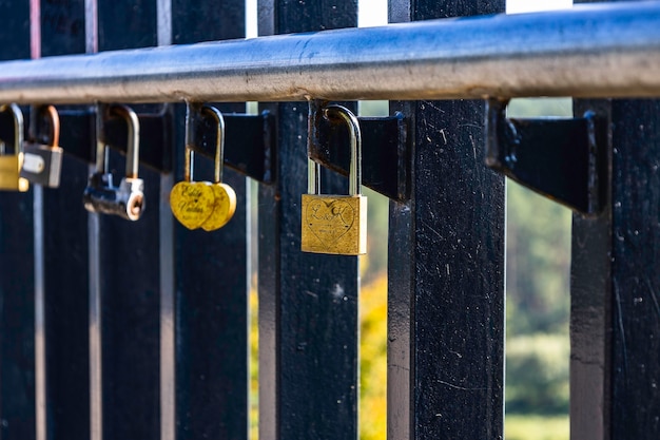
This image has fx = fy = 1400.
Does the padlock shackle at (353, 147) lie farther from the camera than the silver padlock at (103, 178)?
No.
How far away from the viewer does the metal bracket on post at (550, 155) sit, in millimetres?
It's roughly 731 millimetres from the lens.
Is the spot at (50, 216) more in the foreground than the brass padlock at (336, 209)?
No.
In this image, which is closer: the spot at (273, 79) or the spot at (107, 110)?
The spot at (273, 79) is closer.
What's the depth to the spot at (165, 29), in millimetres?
About 1001 millimetres from the camera.
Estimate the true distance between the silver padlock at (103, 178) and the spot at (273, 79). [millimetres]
Looks like 247 millimetres.
